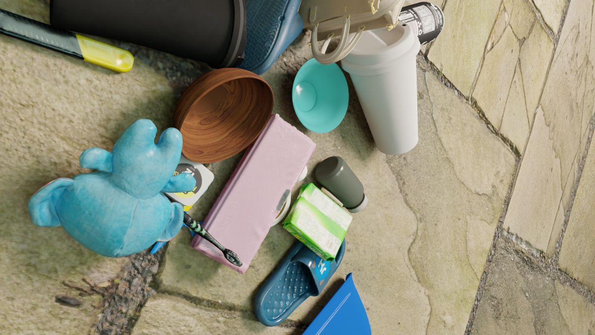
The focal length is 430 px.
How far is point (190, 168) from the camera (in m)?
0.586
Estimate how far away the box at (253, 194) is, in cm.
64.4
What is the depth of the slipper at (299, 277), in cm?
73.6
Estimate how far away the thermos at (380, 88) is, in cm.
76.0
